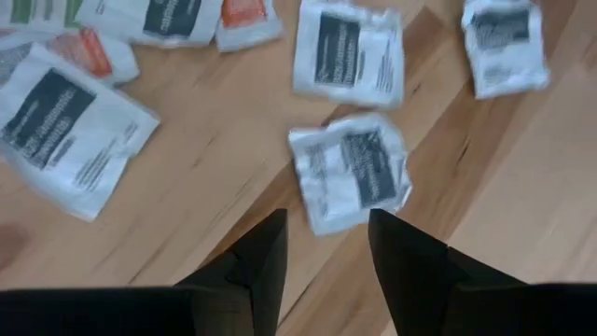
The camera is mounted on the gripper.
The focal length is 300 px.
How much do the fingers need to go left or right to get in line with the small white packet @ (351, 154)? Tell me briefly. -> Roughly 0.013 m to the right.
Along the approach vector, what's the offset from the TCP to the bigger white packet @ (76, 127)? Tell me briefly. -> 0.027 m.
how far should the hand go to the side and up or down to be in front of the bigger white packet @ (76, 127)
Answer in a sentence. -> Slide 0.106 m to the left and 0.028 m up.
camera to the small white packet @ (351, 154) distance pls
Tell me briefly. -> 0.147 m or so.
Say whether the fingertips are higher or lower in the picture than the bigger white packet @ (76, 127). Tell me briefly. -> In the picture, the fingertips appear lower than the bigger white packet @ (76, 127).
